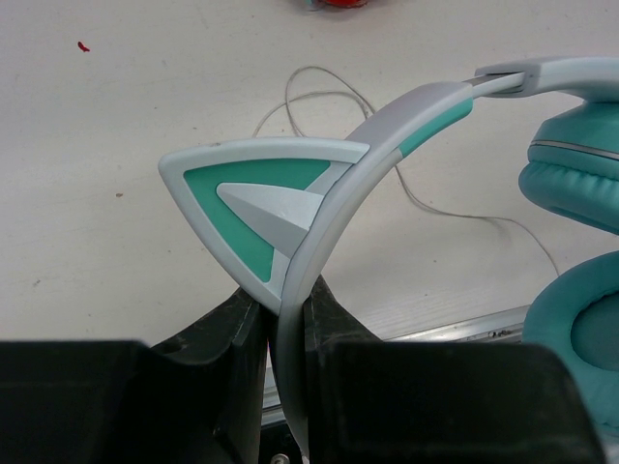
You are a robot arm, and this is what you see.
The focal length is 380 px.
I want to know how far the surface at x=436, y=154 is from the camera. Report lengths in centimeters. Roughly is fine. Just the number.
43
Estimate the distance between the camera and the surface at x=559, y=304. Report lengths in centimeters. Roughly is fine. Just the number.
17
what depth is the surface at x=570, y=325 at
Report lengths in centimeters. Roughly is fine. Just the number.
17
Which of the surface at x=289, y=243 or the surface at x=297, y=89 is the shorter distance from the camera?
surface at x=289, y=243
Camera-to-surface at x=226, y=222 range? Report lengths in centimeters. Roughly is fine. Just the number.
10
What's the range from the camera to the surface at x=599, y=87? Report lengths in centimeters. Roughly is fine. Just the number.
11
